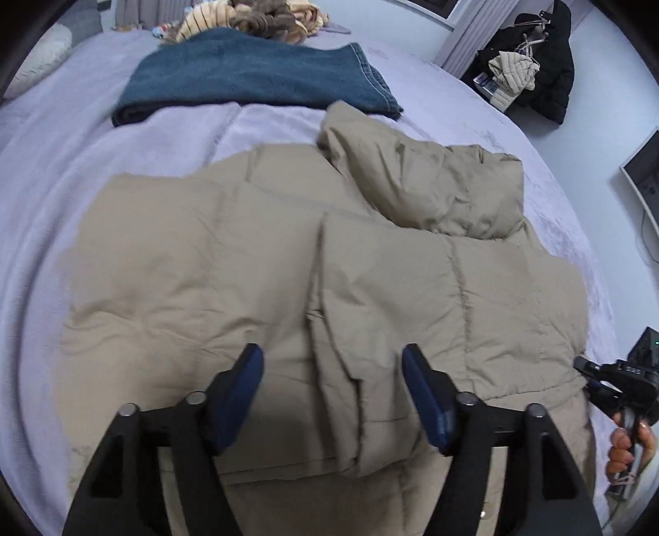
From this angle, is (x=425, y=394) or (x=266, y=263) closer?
(x=425, y=394)

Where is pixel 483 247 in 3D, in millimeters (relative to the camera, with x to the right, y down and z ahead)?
(132, -31, 194)

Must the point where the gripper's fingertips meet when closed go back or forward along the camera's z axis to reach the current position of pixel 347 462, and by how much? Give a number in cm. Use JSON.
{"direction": "back", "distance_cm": 3.0}

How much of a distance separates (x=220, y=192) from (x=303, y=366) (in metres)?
0.11

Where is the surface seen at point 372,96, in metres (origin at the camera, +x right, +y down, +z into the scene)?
(0.062, -0.284, 0.310)

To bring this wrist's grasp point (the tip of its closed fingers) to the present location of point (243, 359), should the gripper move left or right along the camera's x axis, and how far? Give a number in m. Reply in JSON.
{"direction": "left", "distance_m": 0.035}

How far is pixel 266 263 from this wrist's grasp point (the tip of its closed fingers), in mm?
58

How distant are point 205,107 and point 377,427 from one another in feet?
1.16

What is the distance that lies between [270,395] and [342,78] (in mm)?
431

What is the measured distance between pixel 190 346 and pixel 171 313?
0.02 m

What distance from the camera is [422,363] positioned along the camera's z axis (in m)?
0.10

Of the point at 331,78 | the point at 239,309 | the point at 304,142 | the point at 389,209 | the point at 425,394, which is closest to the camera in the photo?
the point at 425,394

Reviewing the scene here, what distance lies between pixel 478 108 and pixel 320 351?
38.18 inches

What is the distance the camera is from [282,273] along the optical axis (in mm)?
138

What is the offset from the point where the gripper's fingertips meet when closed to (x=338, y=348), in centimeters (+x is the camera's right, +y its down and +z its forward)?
(0.3, -0.4, -1.2)

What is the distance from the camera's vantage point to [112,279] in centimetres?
10.2

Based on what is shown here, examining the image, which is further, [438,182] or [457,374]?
[438,182]

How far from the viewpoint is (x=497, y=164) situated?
218 mm

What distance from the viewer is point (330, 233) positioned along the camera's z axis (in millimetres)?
145

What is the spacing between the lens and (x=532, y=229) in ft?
0.79

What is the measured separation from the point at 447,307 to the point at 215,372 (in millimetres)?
141

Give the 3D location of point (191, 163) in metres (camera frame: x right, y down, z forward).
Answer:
(-0.128, -0.108, 0.187)

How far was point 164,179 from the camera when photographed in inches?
5.18

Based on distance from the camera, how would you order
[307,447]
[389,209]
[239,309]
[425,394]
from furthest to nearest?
[389,209], [239,309], [307,447], [425,394]

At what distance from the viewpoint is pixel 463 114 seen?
1.721 feet

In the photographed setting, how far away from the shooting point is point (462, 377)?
0.457ft
